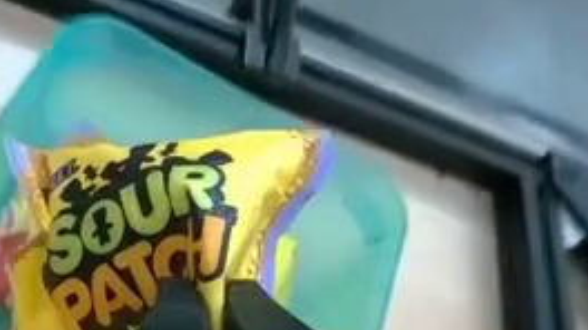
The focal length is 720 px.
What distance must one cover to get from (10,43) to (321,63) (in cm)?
13.8

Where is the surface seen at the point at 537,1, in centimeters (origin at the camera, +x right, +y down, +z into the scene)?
(68.8, -47.2, 229.7)

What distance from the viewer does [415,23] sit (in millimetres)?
1984

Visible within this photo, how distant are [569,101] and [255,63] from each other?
75.57 inches

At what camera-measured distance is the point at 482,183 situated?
36.9 centimetres

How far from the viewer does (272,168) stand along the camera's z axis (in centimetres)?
11.8

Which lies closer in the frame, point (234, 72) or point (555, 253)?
point (234, 72)

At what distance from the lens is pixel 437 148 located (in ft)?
1.16

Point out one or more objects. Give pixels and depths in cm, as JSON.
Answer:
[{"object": "yellow packet", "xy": [125, 246], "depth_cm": 11.2}]

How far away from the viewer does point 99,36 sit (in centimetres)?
22.5

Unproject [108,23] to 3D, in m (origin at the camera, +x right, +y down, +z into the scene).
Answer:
(-0.059, -0.045, 0.227)

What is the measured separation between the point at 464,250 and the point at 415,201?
3.0 cm

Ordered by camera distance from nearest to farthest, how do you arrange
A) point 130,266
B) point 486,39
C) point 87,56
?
point 130,266, point 87,56, point 486,39

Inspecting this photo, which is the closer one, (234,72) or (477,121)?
(234,72)

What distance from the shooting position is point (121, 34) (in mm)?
229

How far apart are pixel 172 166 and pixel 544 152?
29.9cm

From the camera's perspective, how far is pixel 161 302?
0.09 m

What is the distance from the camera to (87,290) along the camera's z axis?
11.4 cm
